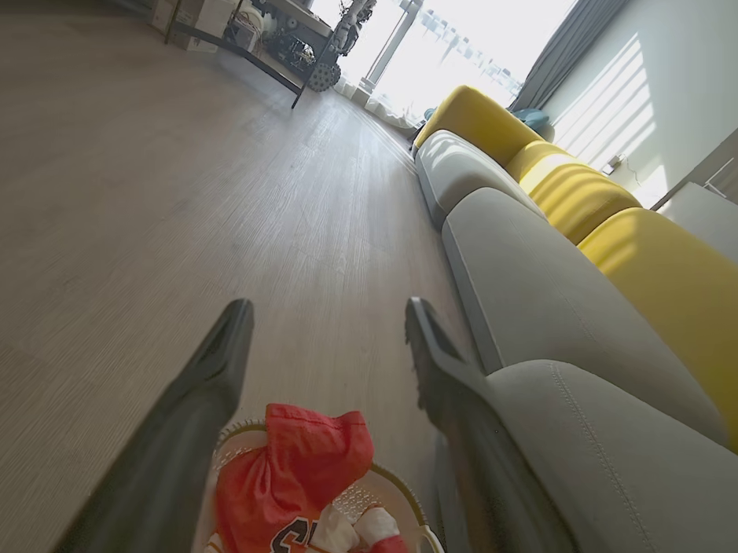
closer one? the jersey seen at column 295, row 484 / the spot at pixel column 210, row 64 Answer: The jersey seen at column 295, row 484.
Along the viewing direction, how far away is the spot at pixel column 132, row 124? Answer in m. Answer: 1.09m.
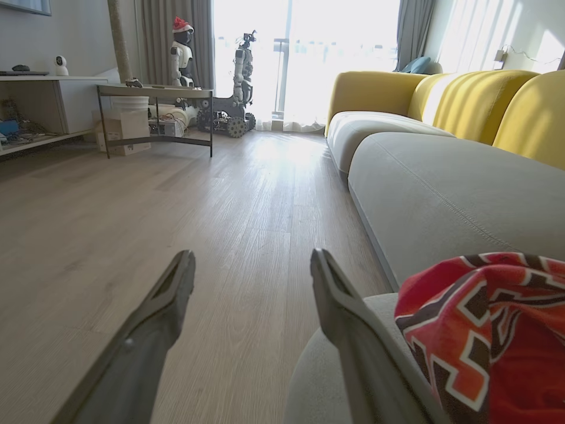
closer one? the spot at pixel column 531, row 169 / the red jersey seen at column 516, row 329 Answer: The red jersey seen at column 516, row 329.
Along the viewing direction, how far away is the spot at pixel column 136, row 201? Answer in m. Answer: 1.36m.
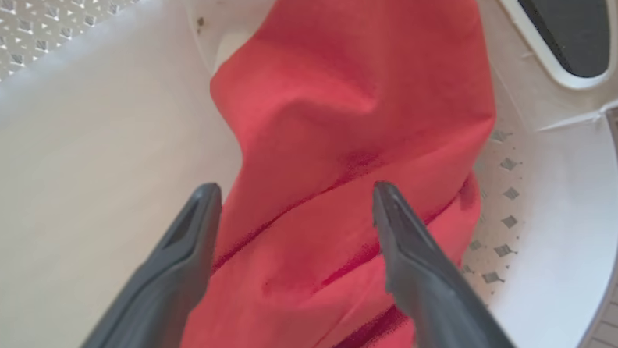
closer one? the spot at pixel column 123, row 69 / the shorts seen at column 349, row 112 Answer: The shorts seen at column 349, row 112.
Along the viewing direction, how far away is the spot at pixel column 104, row 160? Answer in m. Answer: 0.18m.
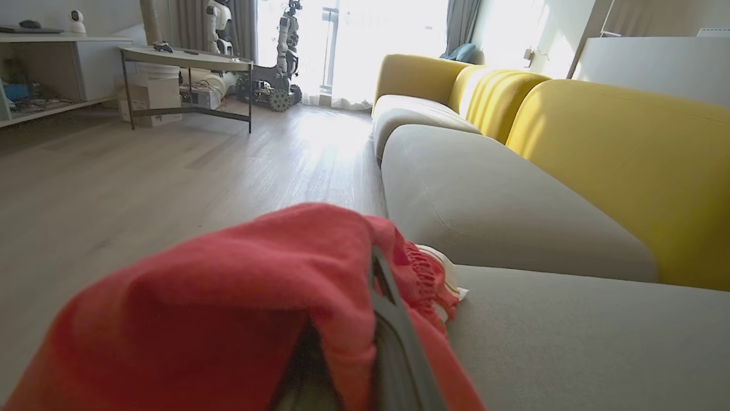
closer one? the grey seat seen at column 591, row 360 / the table seen at column 186, row 60 Answer: The grey seat.
Along the viewing direction, how far away is the spot at pixel column 374, row 18? Answer in m. Answer: 3.70m.
